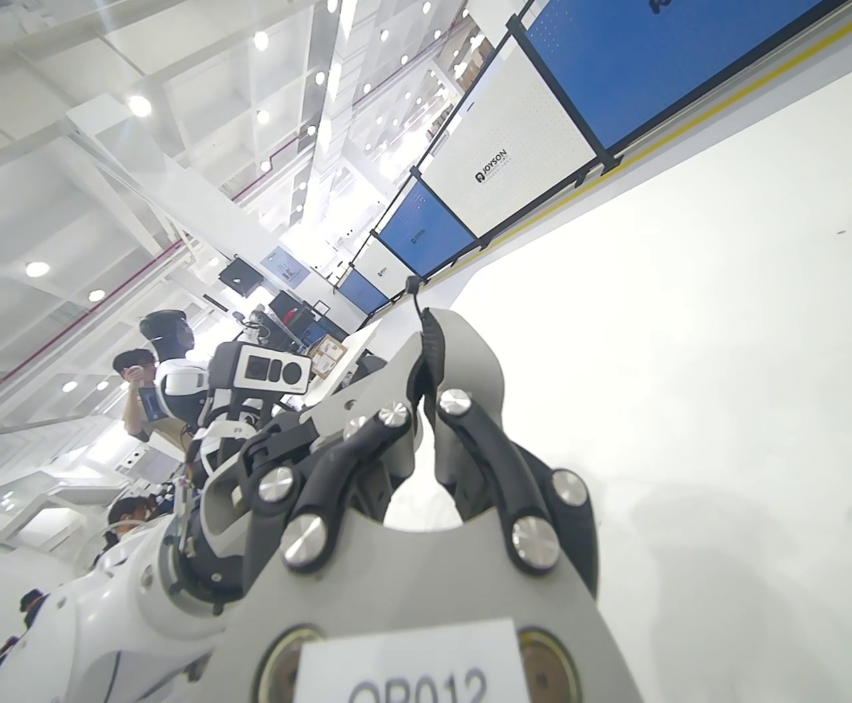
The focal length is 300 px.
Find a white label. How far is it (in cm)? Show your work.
Location: (471, 662)
Edge pixels: (299, 661), (520, 661)
Span in pixels = 520 - 299 = 221 px
Actual span ≈ 3.3 cm
Distance from the camera = focal length * actual span / span in pixels = 300 * 3.3 / 221 = 4.5 cm
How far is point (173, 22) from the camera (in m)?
2.812
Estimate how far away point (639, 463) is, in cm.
19.4
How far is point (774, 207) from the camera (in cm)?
23.7
